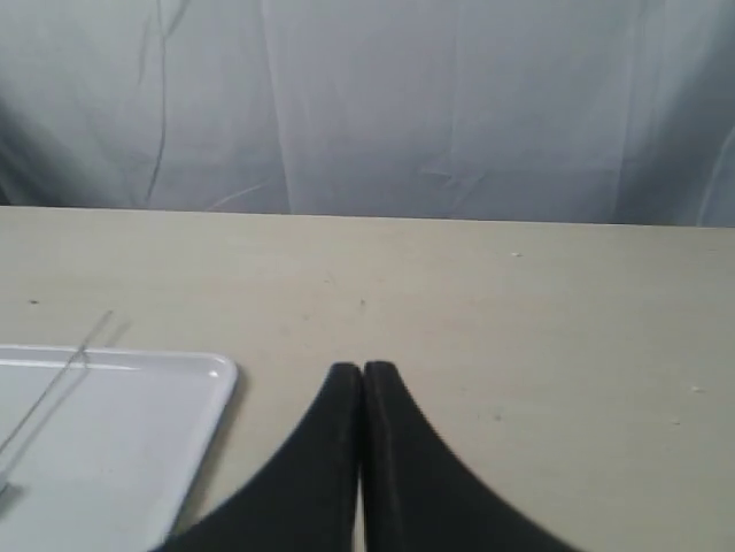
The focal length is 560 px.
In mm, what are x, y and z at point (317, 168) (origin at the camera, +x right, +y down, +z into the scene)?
(-73, -125, 848)

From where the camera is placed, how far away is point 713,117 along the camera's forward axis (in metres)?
0.720

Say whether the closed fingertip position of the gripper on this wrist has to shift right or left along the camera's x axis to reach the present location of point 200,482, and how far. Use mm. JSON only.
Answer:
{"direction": "left", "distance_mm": 116}

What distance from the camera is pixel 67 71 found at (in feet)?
2.770

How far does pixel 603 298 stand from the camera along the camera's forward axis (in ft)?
1.868

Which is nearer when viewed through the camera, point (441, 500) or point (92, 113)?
point (441, 500)

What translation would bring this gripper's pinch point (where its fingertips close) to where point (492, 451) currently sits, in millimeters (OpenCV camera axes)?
(93, 114, 295)

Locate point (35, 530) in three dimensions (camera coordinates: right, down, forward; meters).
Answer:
(-0.216, 0.181, 0.371)

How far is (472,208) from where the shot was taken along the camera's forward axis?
84.0 centimetres

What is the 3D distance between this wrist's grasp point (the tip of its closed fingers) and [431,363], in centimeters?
38.6

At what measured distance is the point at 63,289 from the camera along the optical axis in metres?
0.615

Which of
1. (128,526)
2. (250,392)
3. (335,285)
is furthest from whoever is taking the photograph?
(335,285)

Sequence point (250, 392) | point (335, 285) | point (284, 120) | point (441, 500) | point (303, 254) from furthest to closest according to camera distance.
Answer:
point (284, 120) > point (303, 254) > point (335, 285) > point (250, 392) > point (441, 500)

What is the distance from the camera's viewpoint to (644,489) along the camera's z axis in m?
0.386

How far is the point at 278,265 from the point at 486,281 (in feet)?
0.759

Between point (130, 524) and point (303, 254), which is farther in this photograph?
point (303, 254)

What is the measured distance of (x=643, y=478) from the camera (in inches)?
15.48

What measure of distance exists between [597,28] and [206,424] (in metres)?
0.617

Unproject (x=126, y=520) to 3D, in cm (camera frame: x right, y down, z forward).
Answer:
(-15.8, 17.7, 37.7)

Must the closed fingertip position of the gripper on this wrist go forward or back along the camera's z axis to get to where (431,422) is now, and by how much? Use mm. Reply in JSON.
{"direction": "forward", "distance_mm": 320}

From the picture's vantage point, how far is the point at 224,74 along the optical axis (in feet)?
2.611

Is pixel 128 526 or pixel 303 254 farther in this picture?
pixel 303 254

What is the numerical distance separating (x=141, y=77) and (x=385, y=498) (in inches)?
34.18

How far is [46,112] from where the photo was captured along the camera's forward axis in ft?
2.914

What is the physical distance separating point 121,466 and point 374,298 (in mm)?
273

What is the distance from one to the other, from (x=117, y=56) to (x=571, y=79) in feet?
2.045

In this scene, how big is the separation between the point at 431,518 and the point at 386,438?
0.070 ft
